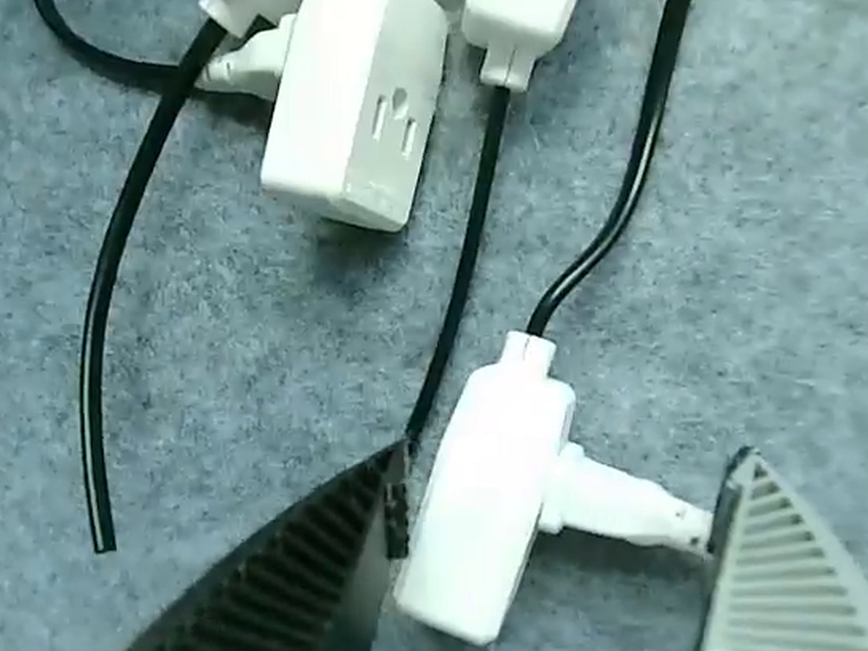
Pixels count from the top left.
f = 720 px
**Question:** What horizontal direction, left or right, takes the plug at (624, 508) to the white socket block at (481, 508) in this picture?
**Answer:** Left

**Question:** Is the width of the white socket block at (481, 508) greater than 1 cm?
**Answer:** Yes

